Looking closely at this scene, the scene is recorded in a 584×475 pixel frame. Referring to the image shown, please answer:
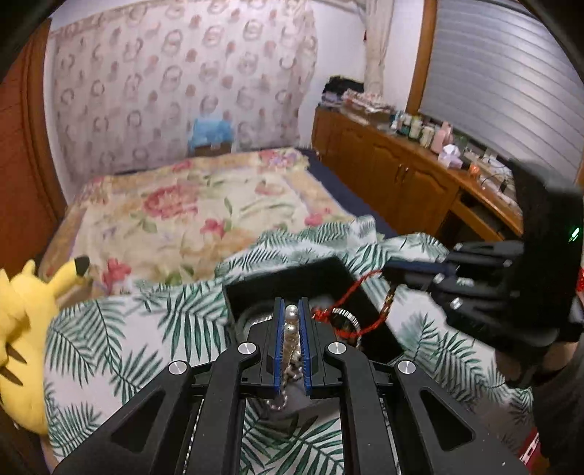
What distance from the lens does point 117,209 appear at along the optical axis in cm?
78.3

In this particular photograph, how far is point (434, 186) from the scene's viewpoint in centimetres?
106.3

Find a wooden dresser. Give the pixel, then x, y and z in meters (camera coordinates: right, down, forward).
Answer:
[401, 171], at (0.701, -0.496, 1.260)

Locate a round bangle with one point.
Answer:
(346,315)

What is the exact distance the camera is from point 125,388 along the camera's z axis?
0.148 m

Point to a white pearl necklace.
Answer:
(291, 329)

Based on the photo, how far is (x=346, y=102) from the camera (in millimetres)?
1478

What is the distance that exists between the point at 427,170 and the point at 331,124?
40.76 inches

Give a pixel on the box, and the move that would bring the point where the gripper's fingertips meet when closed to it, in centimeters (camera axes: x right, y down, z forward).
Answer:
(292, 281), offset (0.0, -0.1, 10.1)

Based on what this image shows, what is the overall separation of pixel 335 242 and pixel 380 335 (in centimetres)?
48.3

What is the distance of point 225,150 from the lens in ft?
5.228

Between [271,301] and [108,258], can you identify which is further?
[108,258]

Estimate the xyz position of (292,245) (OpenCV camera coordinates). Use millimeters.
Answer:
(1, -9, 600)

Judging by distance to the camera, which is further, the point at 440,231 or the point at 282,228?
the point at 440,231

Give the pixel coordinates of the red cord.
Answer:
(350, 292)

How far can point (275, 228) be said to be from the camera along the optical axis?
0.785 m

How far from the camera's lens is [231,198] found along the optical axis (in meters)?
0.914

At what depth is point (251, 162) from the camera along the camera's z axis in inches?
46.46

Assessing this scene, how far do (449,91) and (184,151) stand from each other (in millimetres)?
2209

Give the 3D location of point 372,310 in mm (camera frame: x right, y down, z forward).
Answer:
(78, 59, 203)

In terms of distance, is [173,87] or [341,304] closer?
[341,304]

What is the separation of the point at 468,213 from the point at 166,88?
2196 millimetres
